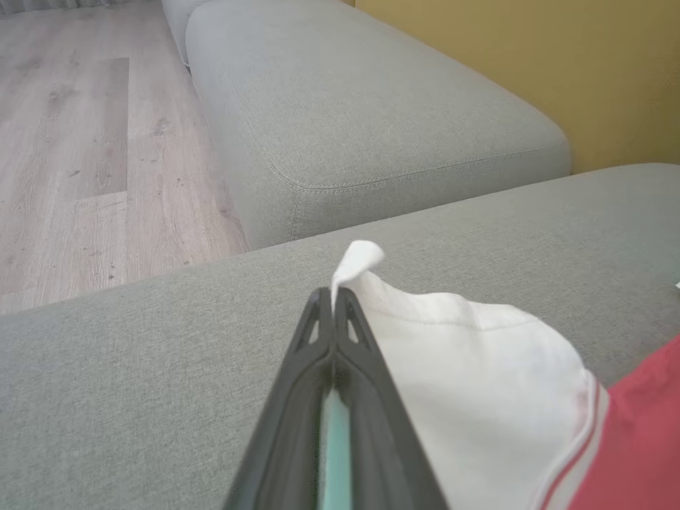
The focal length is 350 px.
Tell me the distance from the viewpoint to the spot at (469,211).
0.38 m

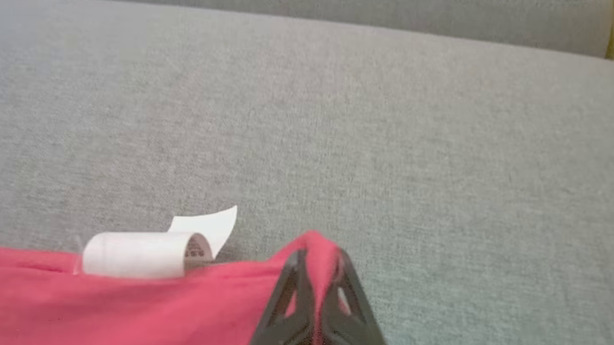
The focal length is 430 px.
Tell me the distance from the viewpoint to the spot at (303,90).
0.22 m

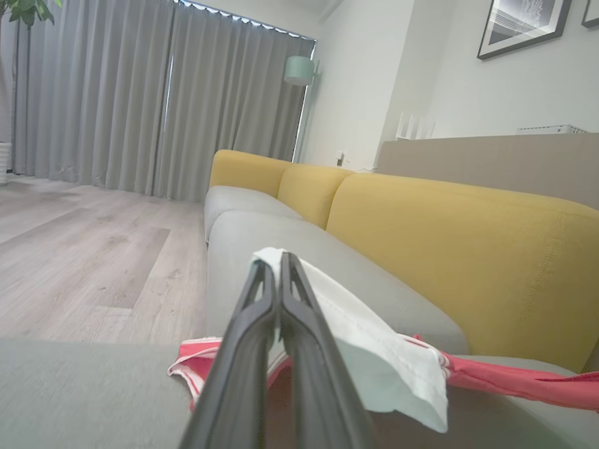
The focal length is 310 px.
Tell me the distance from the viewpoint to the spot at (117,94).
3.11 m

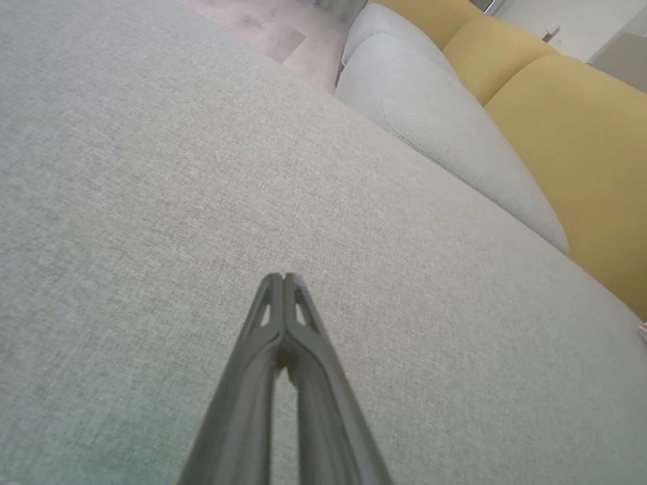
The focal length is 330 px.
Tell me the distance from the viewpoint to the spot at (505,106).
1.44 m

